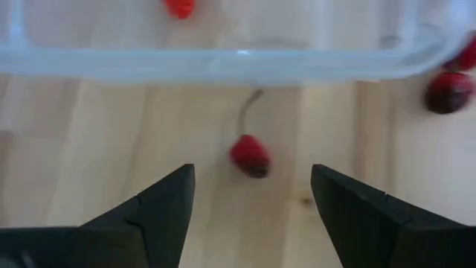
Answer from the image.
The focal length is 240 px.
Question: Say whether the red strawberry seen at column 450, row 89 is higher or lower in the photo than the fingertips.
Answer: Higher

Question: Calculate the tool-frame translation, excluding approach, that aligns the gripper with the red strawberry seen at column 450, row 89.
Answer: Right 0.105 metres, then up 0.033 metres

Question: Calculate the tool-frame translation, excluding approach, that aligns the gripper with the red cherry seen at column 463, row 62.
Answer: Right 0.118 metres, then up 0.046 metres

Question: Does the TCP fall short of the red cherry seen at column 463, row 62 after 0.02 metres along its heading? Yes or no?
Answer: Yes

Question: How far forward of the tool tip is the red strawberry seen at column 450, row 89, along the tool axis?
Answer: 0.035 metres

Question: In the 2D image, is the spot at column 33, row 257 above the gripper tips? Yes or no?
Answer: No

